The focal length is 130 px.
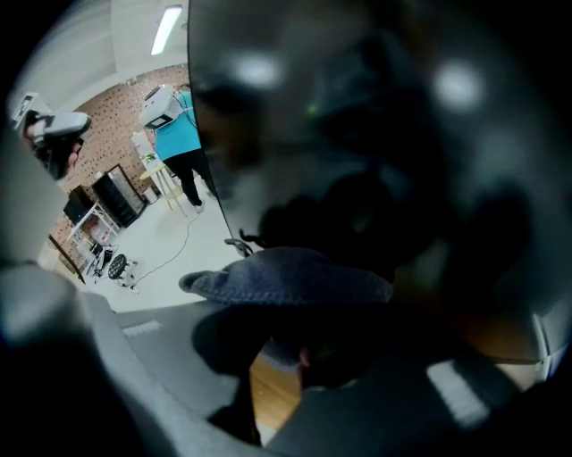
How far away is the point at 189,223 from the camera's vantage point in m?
1.515

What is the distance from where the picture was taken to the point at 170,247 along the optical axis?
1281 millimetres

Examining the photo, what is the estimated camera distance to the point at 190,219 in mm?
1568

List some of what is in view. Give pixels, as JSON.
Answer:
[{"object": "dark monitor", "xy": [385, 134]}, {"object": "blue cloth", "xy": [286, 276]}]
